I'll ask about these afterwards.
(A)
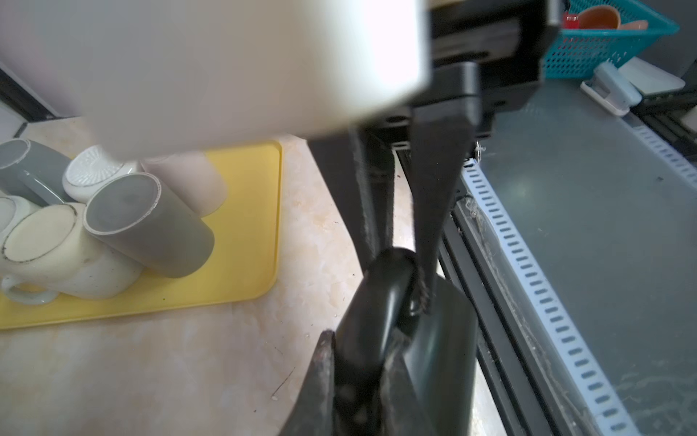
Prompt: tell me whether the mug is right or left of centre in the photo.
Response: left

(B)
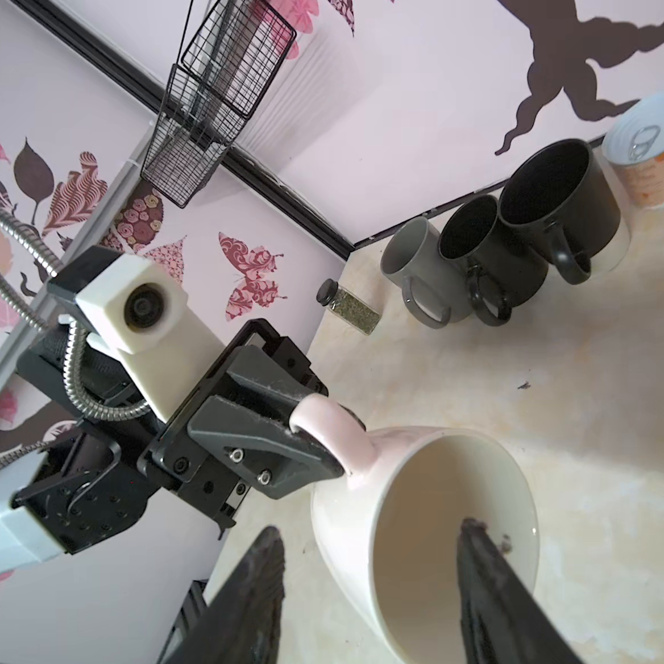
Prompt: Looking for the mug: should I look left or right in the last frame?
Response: right

